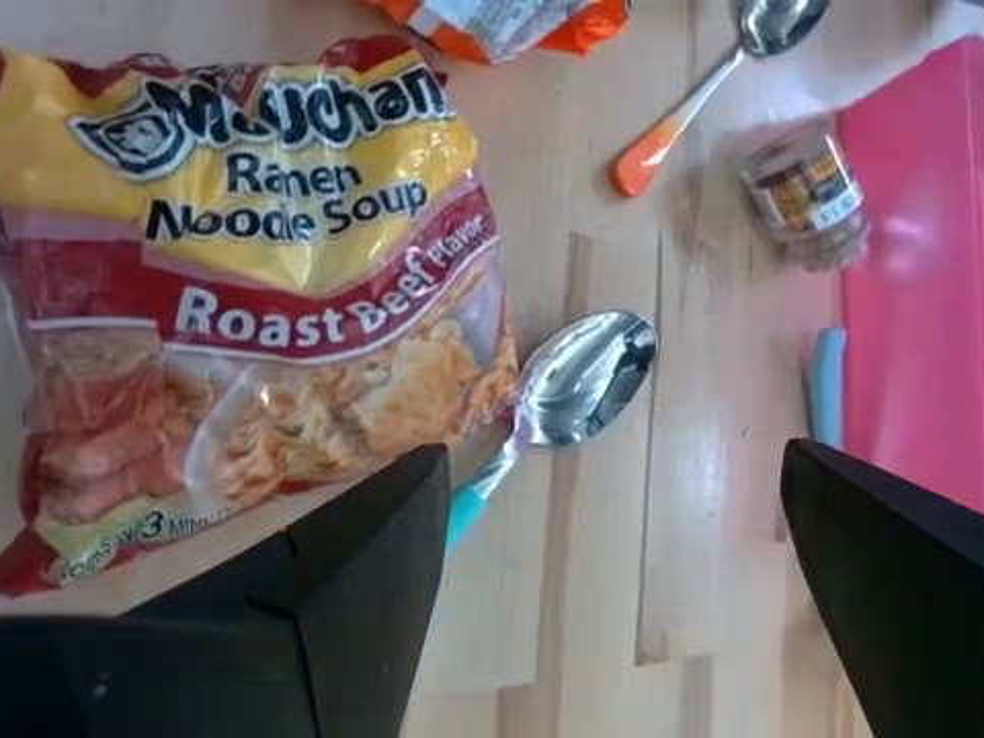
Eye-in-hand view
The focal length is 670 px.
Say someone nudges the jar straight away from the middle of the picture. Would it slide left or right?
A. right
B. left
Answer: A
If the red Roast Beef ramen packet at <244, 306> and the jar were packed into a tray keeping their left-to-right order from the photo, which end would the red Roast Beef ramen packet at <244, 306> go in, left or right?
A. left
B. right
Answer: A
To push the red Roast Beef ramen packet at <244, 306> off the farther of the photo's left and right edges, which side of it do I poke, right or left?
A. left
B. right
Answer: A
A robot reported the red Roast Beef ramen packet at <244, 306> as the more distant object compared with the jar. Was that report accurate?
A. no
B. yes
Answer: A
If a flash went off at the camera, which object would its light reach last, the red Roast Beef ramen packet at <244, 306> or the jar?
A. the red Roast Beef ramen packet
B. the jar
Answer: B
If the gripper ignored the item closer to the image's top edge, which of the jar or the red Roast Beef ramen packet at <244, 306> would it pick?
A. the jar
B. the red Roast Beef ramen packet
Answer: B
